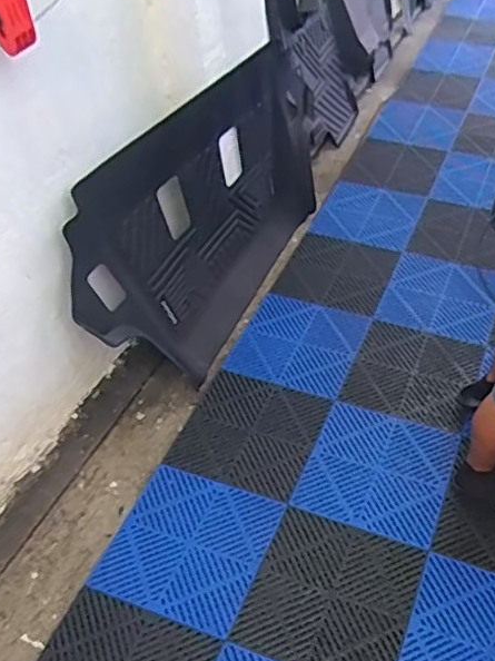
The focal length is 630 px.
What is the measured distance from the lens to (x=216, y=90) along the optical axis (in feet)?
6.897

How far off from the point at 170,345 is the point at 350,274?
0.751 meters

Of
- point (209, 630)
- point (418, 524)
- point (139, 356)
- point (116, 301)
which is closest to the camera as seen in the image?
point (209, 630)

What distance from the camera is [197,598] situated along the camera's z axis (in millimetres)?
1559

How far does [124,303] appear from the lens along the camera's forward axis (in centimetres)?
189.3

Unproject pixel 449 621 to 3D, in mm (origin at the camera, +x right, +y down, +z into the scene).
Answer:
(496, 713, 1443)

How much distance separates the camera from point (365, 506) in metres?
1.696

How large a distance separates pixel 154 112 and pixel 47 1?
41.5 cm

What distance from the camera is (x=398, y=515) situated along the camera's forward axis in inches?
65.72

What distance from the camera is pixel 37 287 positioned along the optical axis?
1773mm

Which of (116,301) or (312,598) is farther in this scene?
(116,301)

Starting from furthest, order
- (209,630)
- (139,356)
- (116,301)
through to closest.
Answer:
(139,356) → (116,301) → (209,630)

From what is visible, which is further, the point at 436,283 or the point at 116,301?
the point at 436,283

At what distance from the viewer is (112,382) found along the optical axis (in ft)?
7.054

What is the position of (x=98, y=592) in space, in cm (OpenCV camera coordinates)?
(-38.1, 67.0, 159.0)

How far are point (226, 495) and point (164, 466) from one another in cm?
20.7

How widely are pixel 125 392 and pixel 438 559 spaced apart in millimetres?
1122

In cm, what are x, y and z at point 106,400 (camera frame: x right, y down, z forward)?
(-45.2, 23.1, 208.9)

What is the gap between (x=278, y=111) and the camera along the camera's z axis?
2.428 m

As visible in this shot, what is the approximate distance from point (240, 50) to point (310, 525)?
1.532 meters

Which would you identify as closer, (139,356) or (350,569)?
(350,569)

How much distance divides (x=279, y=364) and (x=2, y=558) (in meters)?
1.002

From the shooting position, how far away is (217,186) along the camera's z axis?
2.254m
